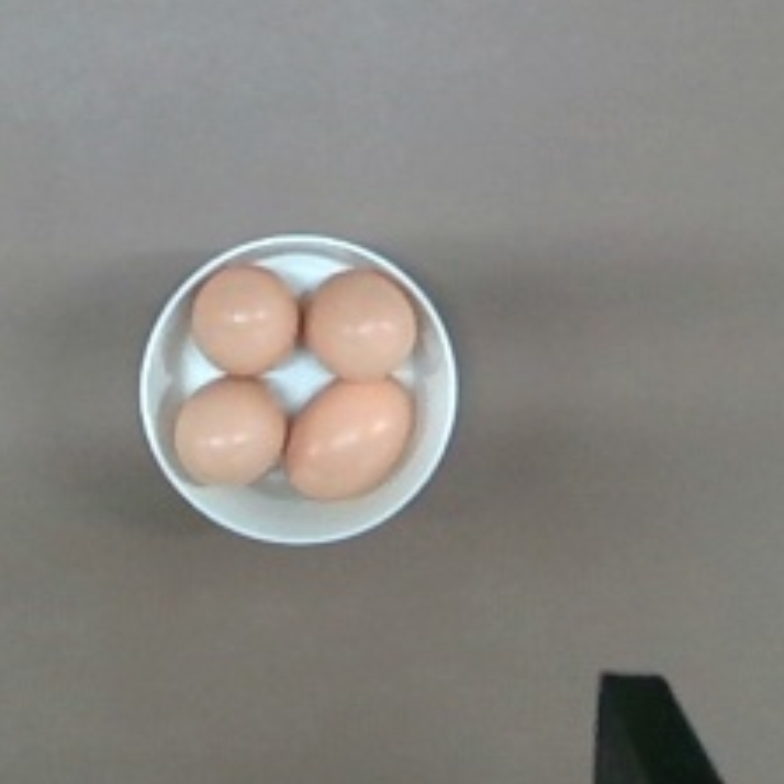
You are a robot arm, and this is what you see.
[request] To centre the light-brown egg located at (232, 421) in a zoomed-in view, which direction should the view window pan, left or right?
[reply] left
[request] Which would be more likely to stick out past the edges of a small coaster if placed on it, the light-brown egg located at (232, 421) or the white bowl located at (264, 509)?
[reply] the white bowl
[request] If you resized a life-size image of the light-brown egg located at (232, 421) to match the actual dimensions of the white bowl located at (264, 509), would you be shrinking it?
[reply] no
